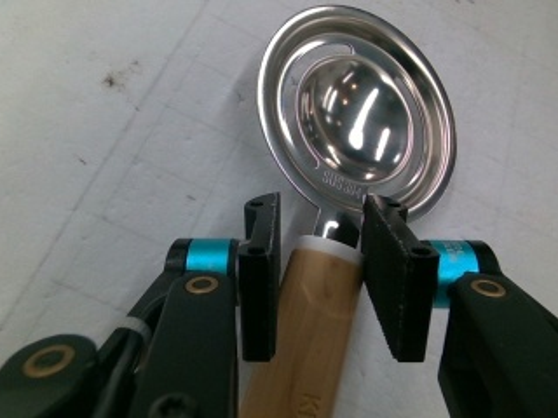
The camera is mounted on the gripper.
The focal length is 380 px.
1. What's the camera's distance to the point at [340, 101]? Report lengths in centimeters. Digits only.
10.5
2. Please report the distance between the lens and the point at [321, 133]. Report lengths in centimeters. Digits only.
10.0
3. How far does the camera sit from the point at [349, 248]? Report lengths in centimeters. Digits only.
9.0
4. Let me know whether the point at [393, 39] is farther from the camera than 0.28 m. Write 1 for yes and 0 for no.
0
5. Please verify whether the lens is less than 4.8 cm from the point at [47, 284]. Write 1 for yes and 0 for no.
0
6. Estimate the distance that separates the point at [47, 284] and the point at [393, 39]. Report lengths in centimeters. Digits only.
12.3
